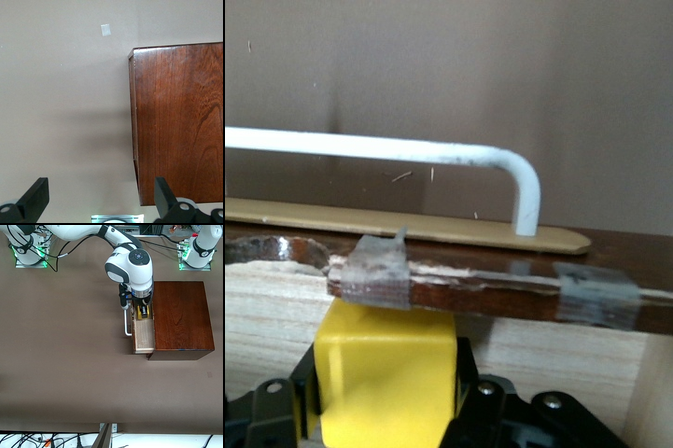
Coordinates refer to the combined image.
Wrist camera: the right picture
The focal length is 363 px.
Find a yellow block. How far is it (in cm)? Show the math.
Location: (385, 378)
Opposite edges: (316, 374), (456, 374)
Size in pixels = 456 − 316 = 140 px
True size ≈ 5.0 cm
Distance = focal length × true size / size in pixels = 363 × 5.0 / 140 = 13.0 cm
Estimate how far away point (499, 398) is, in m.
0.110
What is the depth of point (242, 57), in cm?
27.8
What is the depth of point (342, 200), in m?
0.301
